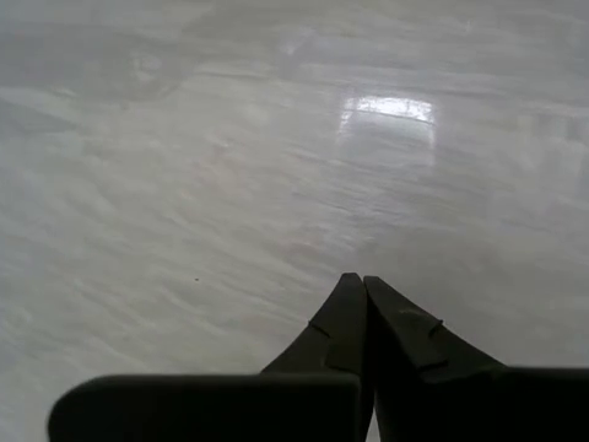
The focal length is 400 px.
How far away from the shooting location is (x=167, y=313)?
0.146 meters

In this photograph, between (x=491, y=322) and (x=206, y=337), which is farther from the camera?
(x=206, y=337)

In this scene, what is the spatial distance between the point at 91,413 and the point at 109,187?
0.430 ft

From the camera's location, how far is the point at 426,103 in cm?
11.6

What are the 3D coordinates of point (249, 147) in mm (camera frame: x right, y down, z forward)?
(-15, -25, 135)

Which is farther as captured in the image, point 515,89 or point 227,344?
point 227,344

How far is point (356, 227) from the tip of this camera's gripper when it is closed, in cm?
2.3

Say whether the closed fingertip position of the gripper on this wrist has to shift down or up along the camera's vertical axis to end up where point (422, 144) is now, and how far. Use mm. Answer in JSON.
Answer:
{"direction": "up", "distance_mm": 42}

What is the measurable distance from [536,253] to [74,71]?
17.5 centimetres

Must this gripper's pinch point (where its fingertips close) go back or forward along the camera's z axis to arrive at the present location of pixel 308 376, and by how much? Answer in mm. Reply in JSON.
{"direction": "back", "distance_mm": 72}

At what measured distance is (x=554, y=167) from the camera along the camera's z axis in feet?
0.347

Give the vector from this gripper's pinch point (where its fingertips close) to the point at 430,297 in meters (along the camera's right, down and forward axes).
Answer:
(0.023, 0.005, 0.009)

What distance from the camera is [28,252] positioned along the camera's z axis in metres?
0.165

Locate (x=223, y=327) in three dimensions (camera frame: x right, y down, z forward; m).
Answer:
(-0.024, 0.037, 0.139)

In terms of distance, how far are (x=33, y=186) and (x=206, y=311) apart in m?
0.090

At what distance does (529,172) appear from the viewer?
108 millimetres

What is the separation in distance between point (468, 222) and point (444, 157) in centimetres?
2.1

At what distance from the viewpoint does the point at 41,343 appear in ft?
0.539

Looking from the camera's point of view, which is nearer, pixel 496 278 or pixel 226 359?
pixel 496 278

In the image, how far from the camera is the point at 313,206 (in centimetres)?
12.8

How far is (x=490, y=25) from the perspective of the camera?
0.110 metres

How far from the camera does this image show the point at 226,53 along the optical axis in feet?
0.449

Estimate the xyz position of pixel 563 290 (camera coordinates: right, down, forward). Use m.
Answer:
(0.077, 0.020, 0.105)

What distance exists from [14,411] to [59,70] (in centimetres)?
14.0

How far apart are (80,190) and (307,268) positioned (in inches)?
3.74
